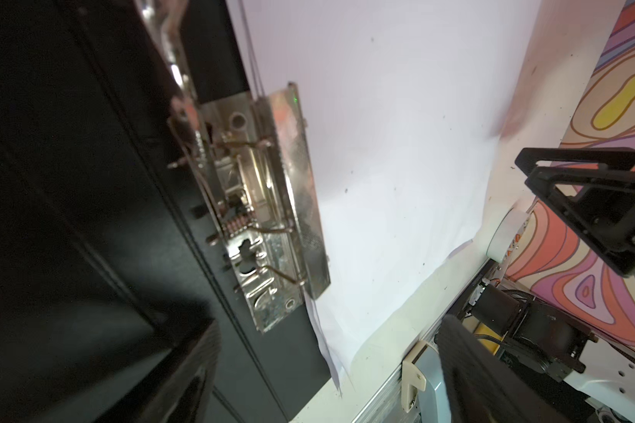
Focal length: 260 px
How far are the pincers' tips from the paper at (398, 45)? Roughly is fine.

11 centimetres.

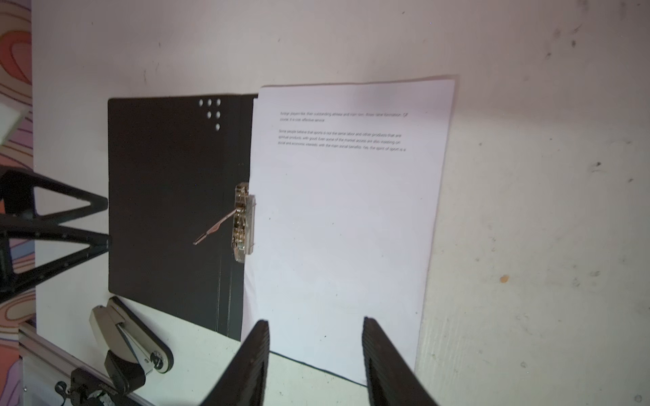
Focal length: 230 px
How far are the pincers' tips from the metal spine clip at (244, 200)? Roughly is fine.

22 centimetres.

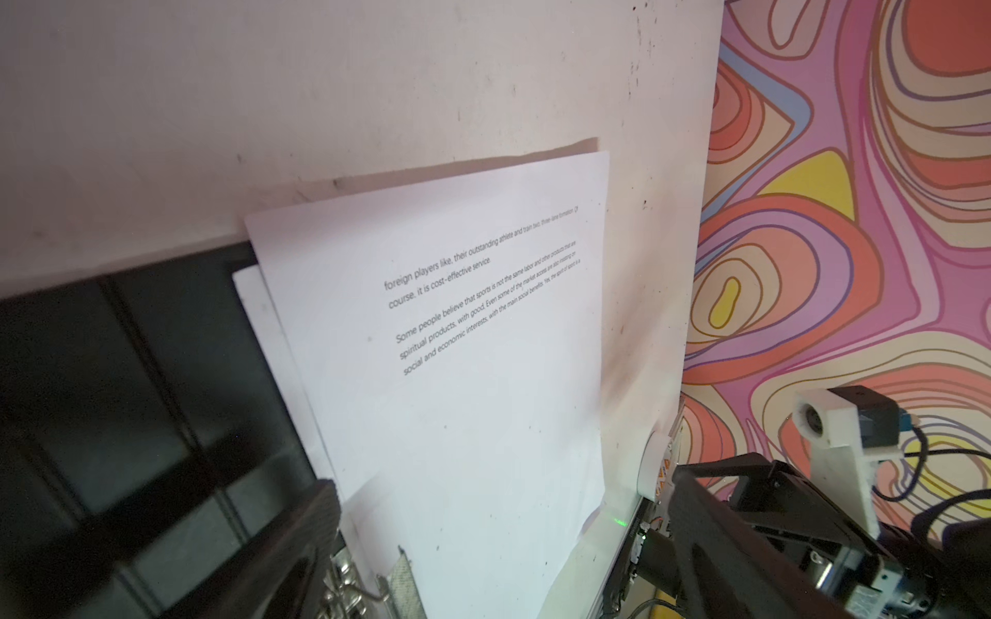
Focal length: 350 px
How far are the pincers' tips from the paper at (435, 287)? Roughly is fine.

8 centimetres.

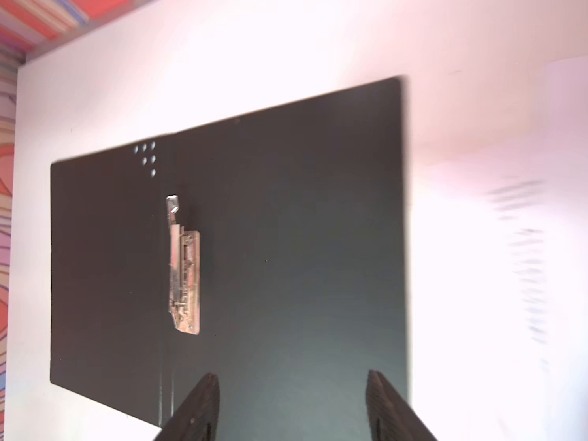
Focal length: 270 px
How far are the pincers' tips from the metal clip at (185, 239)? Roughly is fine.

22 centimetres.

